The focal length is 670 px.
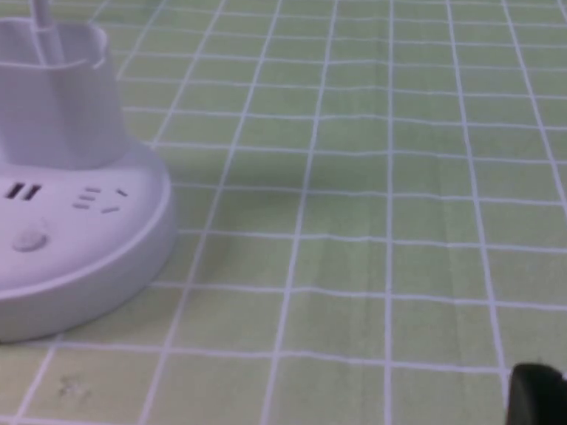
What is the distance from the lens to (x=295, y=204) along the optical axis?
14.54 inches

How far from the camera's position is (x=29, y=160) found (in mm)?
348

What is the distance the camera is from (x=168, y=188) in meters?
0.34

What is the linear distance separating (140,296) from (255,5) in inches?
13.57

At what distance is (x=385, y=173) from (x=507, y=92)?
132mm

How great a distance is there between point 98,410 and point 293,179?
6.72 inches

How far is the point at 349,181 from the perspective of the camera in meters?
0.38

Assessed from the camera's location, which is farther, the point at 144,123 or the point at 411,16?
the point at 411,16

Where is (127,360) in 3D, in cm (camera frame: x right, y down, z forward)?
(-6.5, 6.3, 29.0)

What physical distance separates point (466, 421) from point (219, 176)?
0.20m

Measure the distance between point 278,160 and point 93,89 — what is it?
11.9 cm

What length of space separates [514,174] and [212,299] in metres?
0.19

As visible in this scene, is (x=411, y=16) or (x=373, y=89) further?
(x=411, y=16)

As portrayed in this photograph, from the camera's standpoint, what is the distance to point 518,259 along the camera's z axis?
0.33 m

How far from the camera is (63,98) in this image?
0.32 metres

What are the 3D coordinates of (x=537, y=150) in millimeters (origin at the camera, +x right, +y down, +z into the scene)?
(156, -38, 401)

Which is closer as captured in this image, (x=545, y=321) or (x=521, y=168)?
(x=545, y=321)

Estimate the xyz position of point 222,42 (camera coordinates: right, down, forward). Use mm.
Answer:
(-47, -131, 530)

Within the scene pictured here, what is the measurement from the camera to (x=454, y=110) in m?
0.44

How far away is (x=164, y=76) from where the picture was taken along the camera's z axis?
0.49 metres

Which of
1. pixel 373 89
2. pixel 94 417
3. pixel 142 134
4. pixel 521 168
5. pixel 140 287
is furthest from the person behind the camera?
pixel 373 89

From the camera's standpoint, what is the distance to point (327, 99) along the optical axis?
0.46m

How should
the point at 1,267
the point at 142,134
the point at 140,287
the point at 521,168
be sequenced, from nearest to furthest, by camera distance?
the point at 1,267
the point at 140,287
the point at 521,168
the point at 142,134
